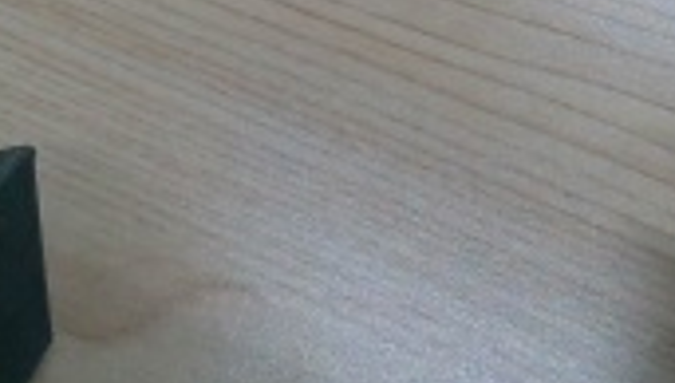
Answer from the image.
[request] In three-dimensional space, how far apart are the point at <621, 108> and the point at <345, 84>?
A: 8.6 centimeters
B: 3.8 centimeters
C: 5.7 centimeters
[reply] B
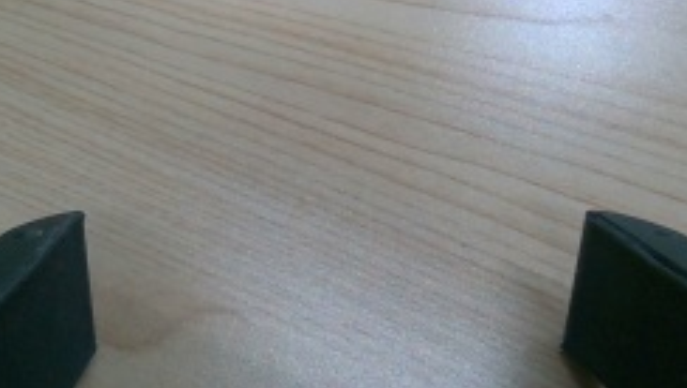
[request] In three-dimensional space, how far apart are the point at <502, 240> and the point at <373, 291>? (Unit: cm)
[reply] 2.6 centimeters
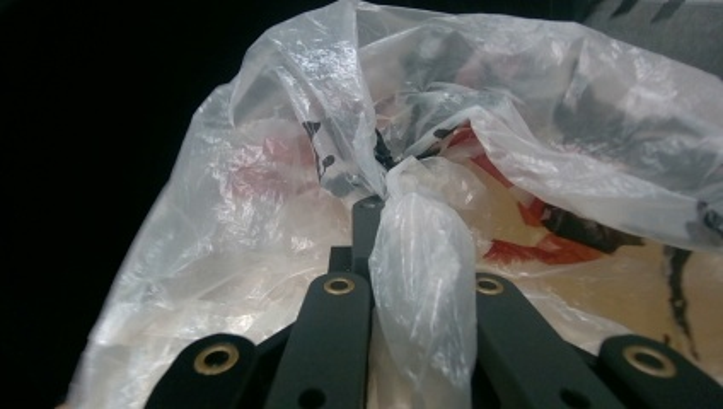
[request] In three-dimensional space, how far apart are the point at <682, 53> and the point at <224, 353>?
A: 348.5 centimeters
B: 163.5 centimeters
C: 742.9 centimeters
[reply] B
